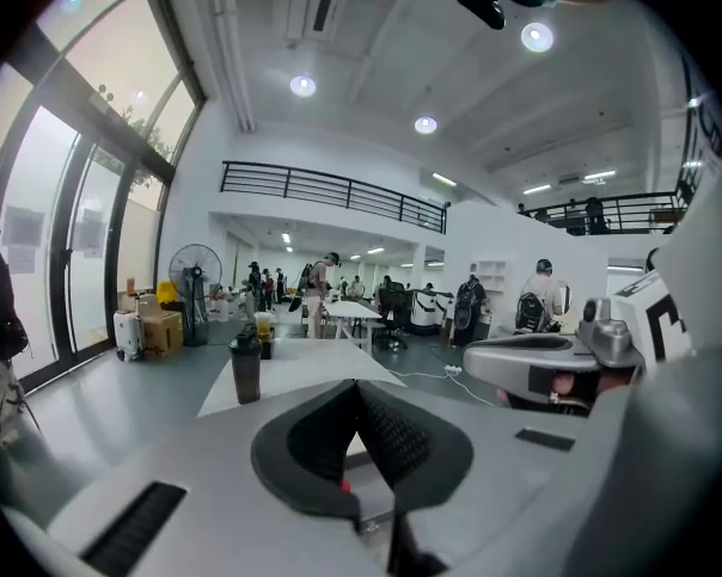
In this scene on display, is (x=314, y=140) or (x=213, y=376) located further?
(x=314, y=140)

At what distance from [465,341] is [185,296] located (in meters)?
5.09

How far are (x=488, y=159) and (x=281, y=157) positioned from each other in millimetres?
7015

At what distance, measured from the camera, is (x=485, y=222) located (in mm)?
3853

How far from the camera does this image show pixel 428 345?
348.8 centimetres

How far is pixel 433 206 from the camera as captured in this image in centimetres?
519.7

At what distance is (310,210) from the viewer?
13.101 ft

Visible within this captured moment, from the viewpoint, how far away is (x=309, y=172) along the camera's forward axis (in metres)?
3.92

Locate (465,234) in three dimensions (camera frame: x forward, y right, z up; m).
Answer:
(4.437, 2.829, 1.462)

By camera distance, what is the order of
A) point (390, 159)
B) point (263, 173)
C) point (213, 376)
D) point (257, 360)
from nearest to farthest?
point (257, 360), point (213, 376), point (263, 173), point (390, 159)

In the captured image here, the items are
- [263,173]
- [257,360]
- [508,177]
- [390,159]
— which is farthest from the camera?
[508,177]

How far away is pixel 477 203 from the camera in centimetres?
411.0

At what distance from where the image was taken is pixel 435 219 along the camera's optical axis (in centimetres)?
536.3

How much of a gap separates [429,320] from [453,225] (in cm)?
292.8

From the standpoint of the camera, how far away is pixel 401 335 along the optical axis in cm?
412.4

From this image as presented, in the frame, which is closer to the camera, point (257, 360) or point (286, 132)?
point (257, 360)

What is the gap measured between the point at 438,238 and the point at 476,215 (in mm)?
1347

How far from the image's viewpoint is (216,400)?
15.43 inches

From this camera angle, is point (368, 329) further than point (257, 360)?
Yes

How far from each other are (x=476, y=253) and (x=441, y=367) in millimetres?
3047

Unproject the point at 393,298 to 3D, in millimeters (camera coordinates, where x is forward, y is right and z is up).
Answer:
(3048, 560, -162)

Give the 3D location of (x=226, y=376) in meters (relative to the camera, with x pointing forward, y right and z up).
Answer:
(0.523, -0.488, -0.322)

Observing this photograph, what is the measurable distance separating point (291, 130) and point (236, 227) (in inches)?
131.36
